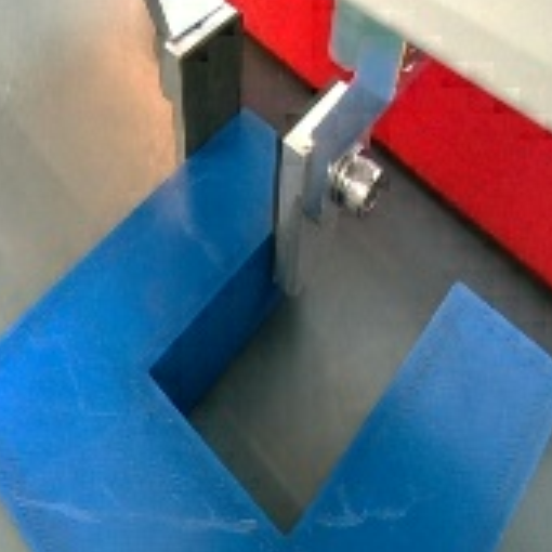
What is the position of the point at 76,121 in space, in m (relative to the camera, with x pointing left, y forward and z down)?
(0.074, 0.185, -0.043)

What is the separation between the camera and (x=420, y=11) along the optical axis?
2.89 inches

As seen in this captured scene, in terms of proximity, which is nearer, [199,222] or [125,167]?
[199,222]

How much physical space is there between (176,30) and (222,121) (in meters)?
0.026

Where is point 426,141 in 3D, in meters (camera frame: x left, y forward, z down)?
(-0.049, 0.175, -0.033)

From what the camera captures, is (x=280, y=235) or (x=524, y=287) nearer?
(x=280, y=235)

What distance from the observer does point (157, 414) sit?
0.106 meters

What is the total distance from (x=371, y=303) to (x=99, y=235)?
89mm

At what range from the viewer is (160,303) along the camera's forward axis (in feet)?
0.391

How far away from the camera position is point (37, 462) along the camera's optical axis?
0.324ft

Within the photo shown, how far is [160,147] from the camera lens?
183mm

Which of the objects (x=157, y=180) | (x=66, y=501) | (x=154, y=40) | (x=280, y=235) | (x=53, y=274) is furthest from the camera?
(x=154, y=40)

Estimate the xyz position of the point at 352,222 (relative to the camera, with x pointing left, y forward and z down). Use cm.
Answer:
(-2.5, 17.5, -1.3)

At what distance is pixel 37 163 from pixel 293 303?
3.85 inches

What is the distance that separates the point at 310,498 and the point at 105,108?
0.430 ft

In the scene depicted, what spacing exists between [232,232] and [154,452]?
0.159 feet

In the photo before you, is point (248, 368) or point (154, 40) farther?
point (154, 40)

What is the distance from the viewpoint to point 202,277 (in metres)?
0.124

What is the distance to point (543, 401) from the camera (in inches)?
4.55

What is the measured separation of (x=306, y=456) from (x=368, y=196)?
0.054 m

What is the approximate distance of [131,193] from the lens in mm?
171

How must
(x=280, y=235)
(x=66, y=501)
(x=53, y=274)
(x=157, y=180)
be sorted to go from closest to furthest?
(x=66, y=501) → (x=280, y=235) → (x=53, y=274) → (x=157, y=180)

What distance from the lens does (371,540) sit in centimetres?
9.8
